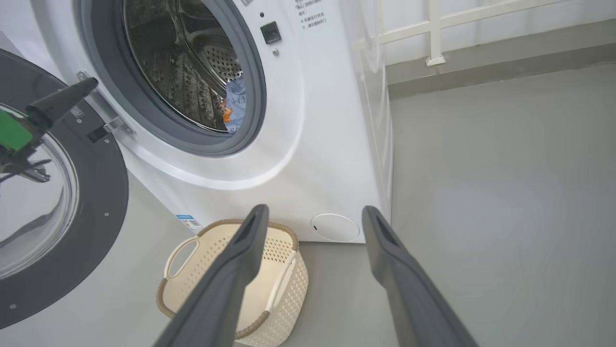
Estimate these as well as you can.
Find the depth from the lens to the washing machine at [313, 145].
The washing machine at [313, 145] sits about 37.3 centimetres away.

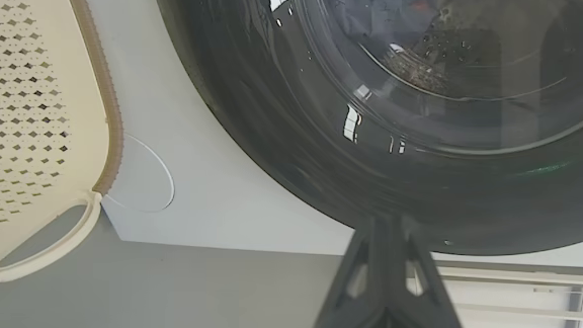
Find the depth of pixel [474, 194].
Pixel [474, 194] sits about 40.3 centimetres away.

